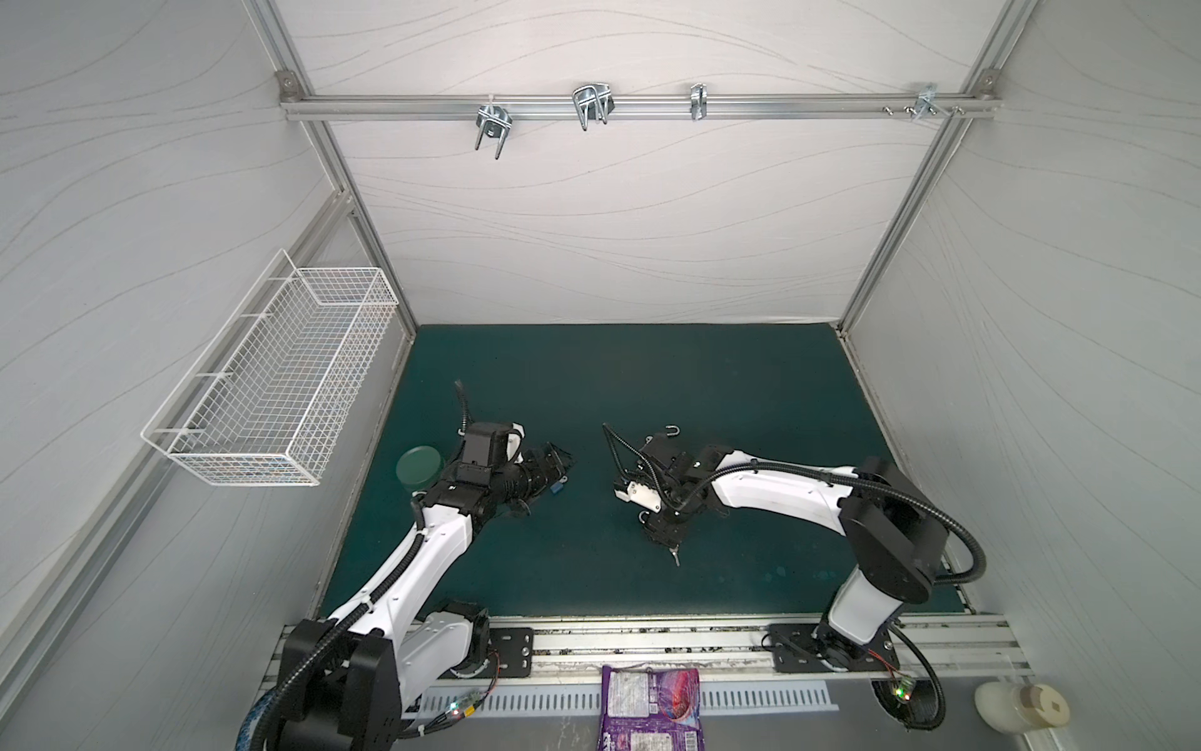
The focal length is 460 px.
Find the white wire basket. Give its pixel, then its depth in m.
(271, 400), 0.696 m
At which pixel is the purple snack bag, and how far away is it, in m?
(642, 708), 0.686 m
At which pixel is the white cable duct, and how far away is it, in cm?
(439, 706), 70.7 cm
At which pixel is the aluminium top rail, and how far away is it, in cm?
(294, 107), 78.2 cm
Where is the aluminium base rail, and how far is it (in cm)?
(575, 646), 76.5 cm
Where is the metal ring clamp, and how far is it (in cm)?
(699, 107), 79.9 cm
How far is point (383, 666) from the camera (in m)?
0.399
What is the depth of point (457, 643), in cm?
61.5
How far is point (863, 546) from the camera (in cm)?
46.1
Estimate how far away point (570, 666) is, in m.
0.743
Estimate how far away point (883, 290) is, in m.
1.121
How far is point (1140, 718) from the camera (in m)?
0.589
